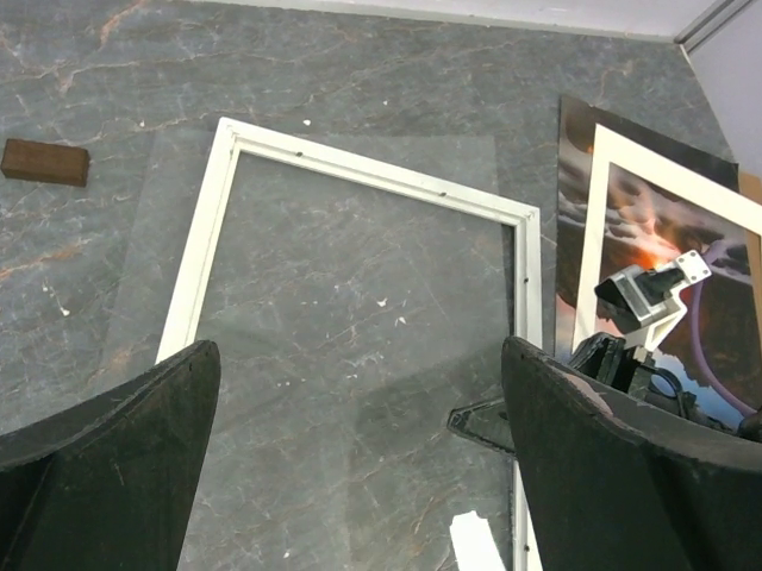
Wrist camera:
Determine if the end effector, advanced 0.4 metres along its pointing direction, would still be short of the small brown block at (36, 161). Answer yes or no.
no

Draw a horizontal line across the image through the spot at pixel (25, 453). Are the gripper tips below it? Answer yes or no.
no

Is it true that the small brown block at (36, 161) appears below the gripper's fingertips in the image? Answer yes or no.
no

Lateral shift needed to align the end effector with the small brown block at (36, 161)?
26.5 centimetres left

